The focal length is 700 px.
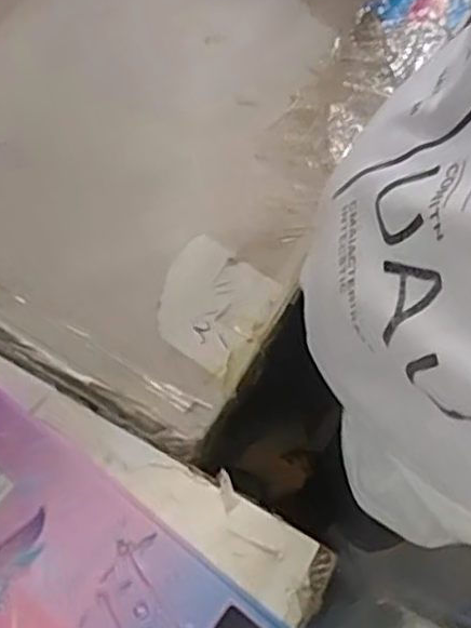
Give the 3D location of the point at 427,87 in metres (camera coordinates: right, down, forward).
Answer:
(0.104, -0.124, 0.362)

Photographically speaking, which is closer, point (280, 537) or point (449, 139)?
point (449, 139)

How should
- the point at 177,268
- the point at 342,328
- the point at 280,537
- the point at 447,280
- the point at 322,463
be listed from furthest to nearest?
1. the point at 322,463
2. the point at 177,268
3. the point at 280,537
4. the point at 342,328
5. the point at 447,280

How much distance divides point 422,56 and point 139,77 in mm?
295

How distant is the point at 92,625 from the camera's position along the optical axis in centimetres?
56.8

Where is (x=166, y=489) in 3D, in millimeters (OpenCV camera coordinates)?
(-53, 137, 595)

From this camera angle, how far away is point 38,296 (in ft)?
2.142

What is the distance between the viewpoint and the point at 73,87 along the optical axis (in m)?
0.715

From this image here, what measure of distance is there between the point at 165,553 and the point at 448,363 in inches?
14.58

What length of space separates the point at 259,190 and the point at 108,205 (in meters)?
0.145

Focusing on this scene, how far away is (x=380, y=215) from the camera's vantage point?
1.107 ft

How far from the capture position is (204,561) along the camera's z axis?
0.578 meters

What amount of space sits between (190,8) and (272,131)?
18.1 centimetres

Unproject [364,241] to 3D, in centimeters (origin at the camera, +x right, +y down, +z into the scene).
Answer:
(6.7, -3.8, 35.5)

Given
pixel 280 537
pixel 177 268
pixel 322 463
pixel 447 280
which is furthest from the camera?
pixel 322 463

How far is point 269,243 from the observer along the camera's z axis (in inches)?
25.68

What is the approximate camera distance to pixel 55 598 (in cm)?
57.5

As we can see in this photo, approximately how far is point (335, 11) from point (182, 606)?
581 mm

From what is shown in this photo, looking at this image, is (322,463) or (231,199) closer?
(231,199)

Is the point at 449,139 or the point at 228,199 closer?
the point at 449,139

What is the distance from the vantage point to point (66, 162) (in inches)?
27.31

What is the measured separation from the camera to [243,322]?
63.3 centimetres

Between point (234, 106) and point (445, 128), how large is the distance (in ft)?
1.373
